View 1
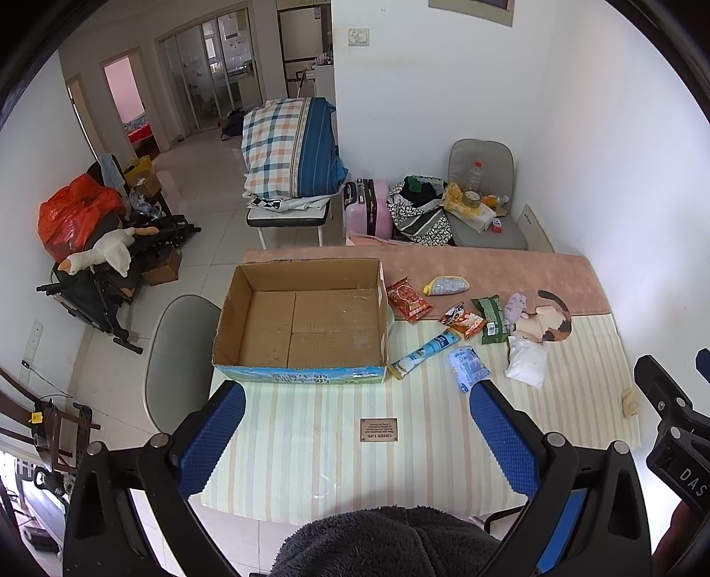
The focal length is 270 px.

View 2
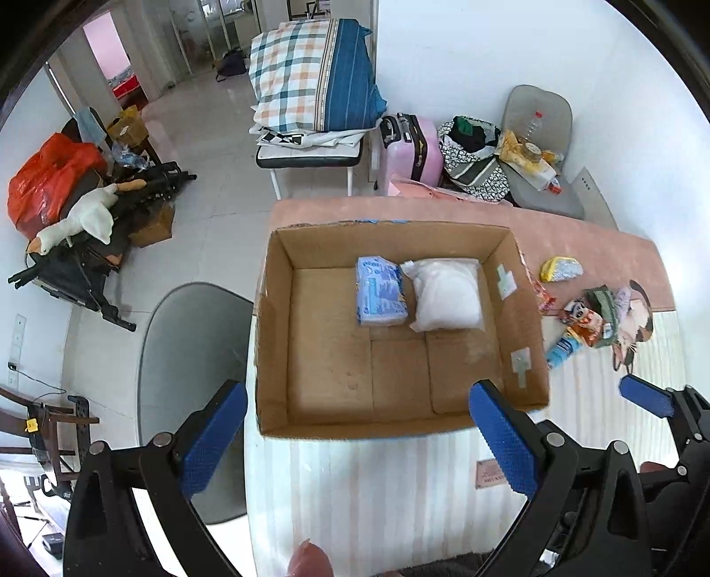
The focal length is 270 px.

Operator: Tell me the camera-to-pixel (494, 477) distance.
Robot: 301 millimetres
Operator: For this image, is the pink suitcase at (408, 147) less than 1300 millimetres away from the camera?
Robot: yes
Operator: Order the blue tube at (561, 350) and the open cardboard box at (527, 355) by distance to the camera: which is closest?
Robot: the open cardboard box
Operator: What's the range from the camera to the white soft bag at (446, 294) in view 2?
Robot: 337 millimetres
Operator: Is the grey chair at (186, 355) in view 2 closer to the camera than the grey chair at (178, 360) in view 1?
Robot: yes
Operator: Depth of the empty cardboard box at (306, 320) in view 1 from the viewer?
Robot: 609 millimetres
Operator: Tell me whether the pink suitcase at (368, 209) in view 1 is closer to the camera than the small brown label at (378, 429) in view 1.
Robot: no
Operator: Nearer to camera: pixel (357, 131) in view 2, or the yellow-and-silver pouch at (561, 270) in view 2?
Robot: the yellow-and-silver pouch at (561, 270) in view 2
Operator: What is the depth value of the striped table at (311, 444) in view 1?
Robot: 466 millimetres
